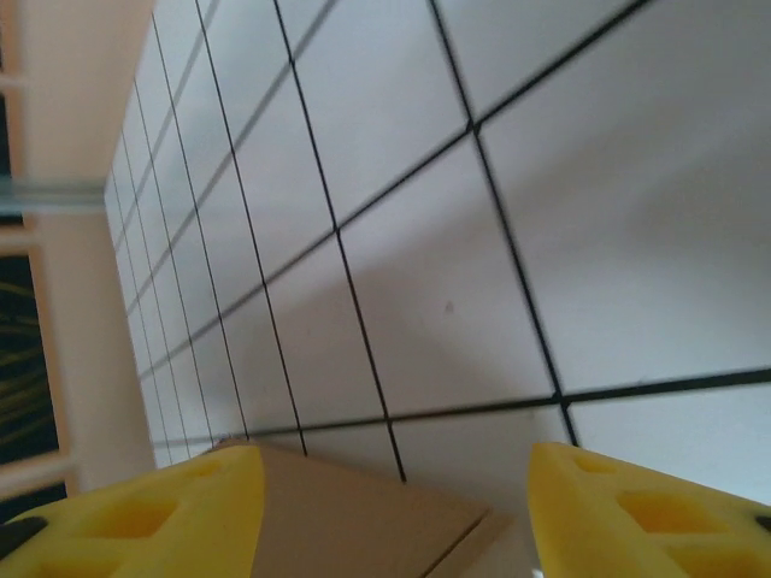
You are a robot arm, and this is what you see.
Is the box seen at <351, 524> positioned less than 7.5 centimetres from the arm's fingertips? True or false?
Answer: False
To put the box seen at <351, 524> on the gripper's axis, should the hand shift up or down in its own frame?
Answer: Down
